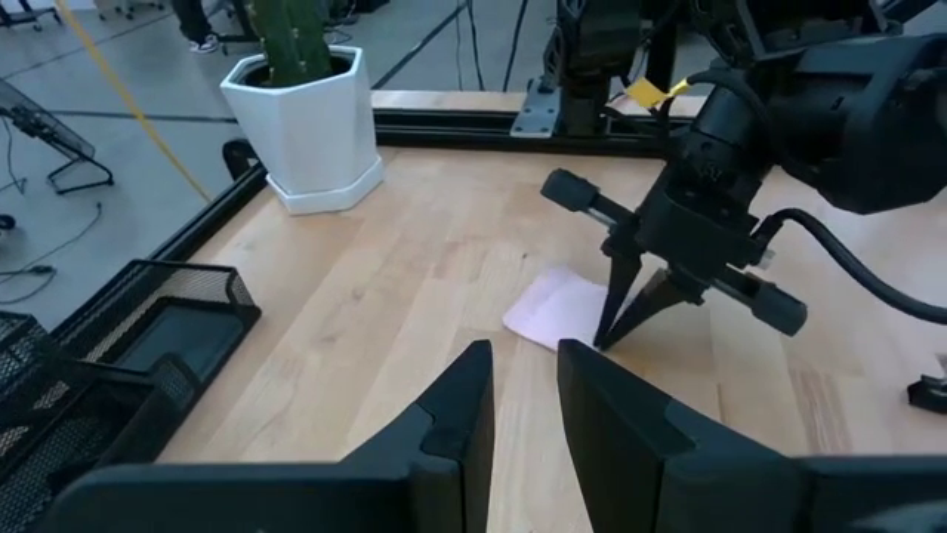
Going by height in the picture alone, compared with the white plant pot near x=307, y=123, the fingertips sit lower.
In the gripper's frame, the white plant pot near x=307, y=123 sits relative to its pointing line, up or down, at 0.03 m up.
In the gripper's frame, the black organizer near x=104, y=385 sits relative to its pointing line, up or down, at 0.13 m down.
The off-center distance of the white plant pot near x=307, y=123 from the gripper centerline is 0.17 m to the left.
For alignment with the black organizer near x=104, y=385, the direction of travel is left.
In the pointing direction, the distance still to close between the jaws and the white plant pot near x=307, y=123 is 0.37 m.
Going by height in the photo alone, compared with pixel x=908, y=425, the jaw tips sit higher.
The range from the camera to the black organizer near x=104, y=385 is 0.33 m.
